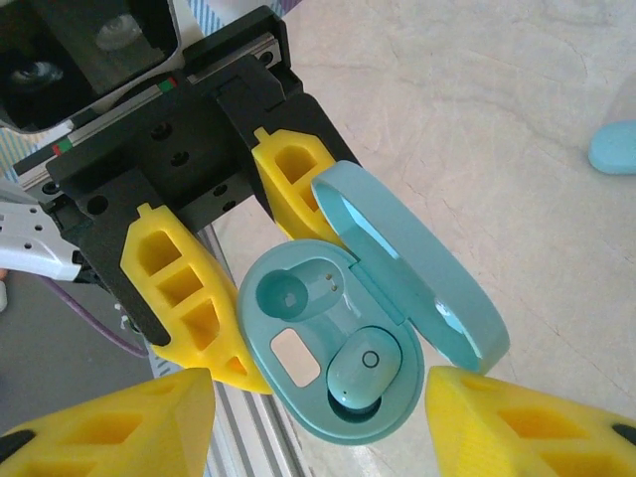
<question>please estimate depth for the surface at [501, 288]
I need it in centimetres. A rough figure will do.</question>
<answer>Looks like 34 cm.</answer>
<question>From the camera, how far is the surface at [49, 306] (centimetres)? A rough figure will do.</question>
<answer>The surface at [49, 306] sits about 61 cm away.</answer>
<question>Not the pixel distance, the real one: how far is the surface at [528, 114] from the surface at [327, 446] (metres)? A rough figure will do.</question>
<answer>Estimated: 0.37 m.</answer>
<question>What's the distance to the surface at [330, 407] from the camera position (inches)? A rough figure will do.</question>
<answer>Roughly 4 in.</answer>
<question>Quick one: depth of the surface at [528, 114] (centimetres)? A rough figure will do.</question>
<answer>It's roughly 37 cm from the lens.</answer>
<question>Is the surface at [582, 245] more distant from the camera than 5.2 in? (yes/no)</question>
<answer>yes</answer>
